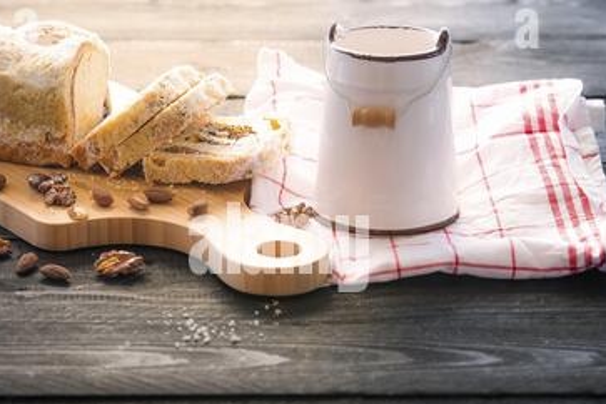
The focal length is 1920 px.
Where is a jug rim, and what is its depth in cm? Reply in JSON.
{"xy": [393, 59], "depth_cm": 132.3}
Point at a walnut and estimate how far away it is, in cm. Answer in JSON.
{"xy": [119, 264], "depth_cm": 133.0}
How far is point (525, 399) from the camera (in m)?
1.185
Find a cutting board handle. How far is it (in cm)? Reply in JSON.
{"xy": [259, 254], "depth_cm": 133.2}
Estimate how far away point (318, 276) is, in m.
1.307
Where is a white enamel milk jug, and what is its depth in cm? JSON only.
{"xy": [388, 129], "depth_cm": 134.8}
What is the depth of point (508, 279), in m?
1.331
